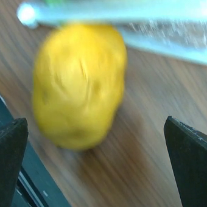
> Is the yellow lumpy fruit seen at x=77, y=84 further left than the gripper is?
Yes.
